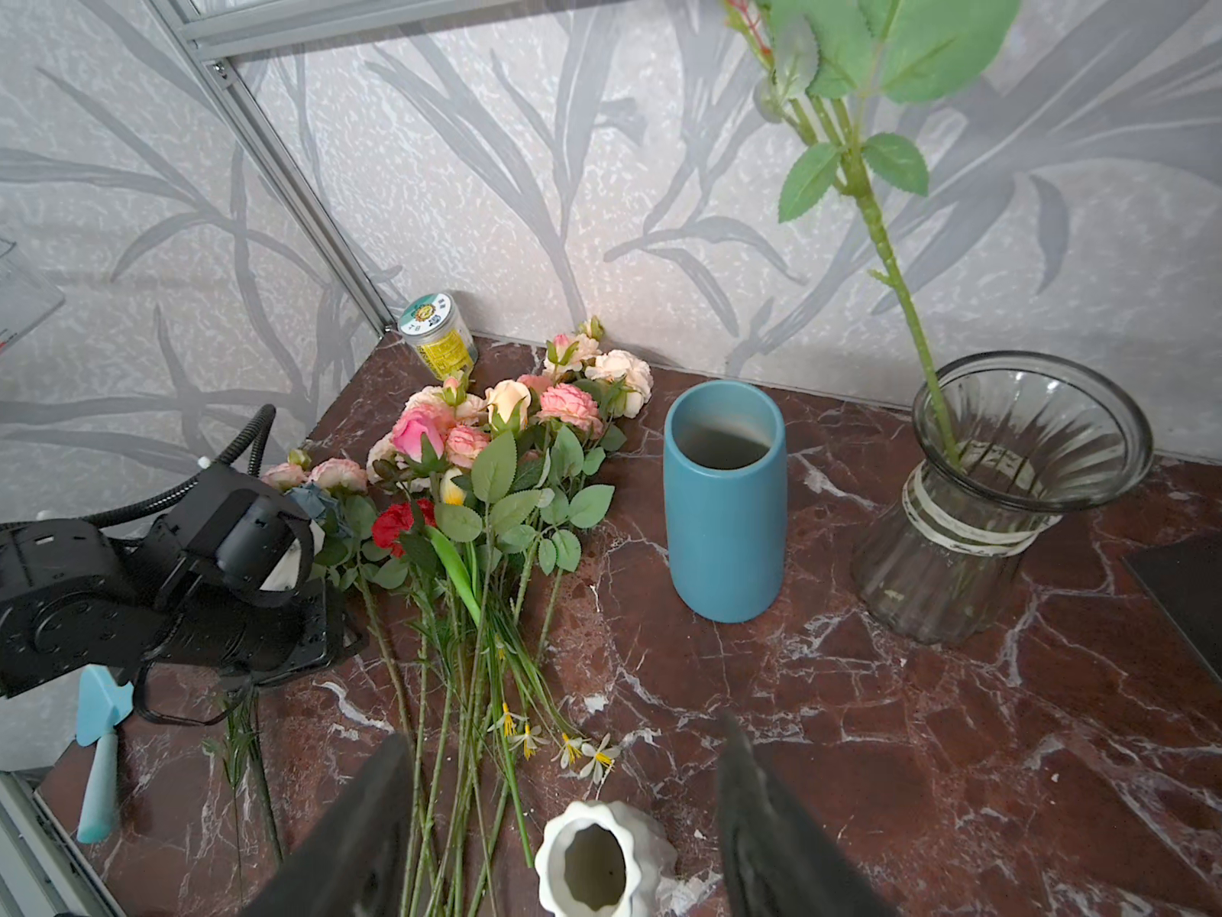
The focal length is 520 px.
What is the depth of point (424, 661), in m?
0.52
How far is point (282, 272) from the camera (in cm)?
75.2
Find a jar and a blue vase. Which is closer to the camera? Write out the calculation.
Jar: at (1053, 437), depth ≈ 29.5 cm
Blue vase: at (722, 425), depth ≈ 35.3 cm
Compare the depths: 29.5 < 35.3
Closer: jar
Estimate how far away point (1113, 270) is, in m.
0.38
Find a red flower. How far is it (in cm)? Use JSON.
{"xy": [396, 520], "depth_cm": 53.0}
